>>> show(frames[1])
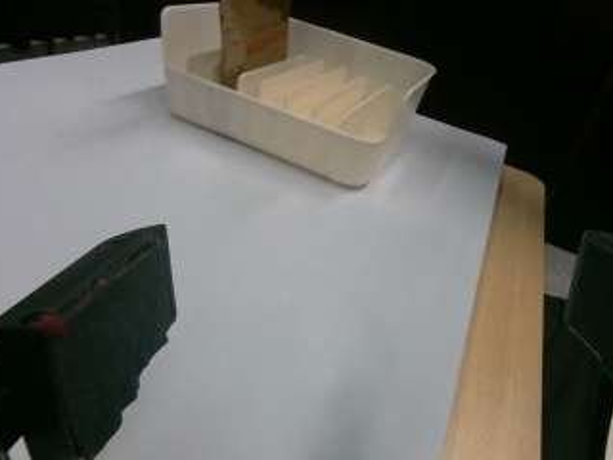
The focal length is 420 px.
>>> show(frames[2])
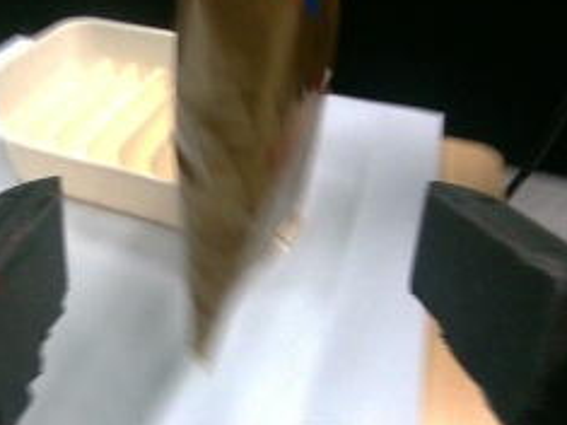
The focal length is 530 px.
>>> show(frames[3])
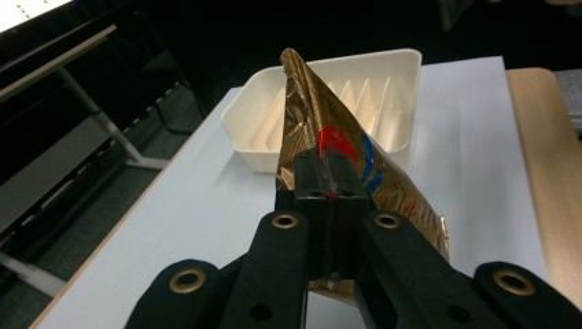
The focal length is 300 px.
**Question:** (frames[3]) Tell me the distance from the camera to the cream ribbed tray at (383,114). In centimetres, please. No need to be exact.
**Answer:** 34 cm

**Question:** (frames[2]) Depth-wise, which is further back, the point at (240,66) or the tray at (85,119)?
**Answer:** The tray at (85,119)

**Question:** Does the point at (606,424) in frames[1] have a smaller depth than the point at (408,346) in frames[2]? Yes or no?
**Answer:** Yes

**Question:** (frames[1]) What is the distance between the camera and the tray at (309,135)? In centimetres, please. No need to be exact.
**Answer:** 34 cm

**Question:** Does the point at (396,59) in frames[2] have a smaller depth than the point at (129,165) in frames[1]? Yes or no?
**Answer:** No

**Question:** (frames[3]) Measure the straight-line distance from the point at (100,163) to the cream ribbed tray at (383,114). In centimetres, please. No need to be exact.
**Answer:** 217 cm

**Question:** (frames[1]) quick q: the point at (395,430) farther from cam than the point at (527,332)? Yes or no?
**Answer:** No

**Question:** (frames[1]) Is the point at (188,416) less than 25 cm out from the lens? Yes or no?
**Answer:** Yes

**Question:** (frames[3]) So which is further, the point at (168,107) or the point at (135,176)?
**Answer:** The point at (168,107)

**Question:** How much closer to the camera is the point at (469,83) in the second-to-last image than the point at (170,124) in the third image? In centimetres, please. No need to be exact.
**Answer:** 107 cm

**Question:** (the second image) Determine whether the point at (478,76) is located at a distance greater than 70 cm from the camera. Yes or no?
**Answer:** Yes

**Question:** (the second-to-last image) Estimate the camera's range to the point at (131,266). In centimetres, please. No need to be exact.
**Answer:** 35 cm

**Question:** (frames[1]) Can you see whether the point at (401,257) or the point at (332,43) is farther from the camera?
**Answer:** The point at (332,43)

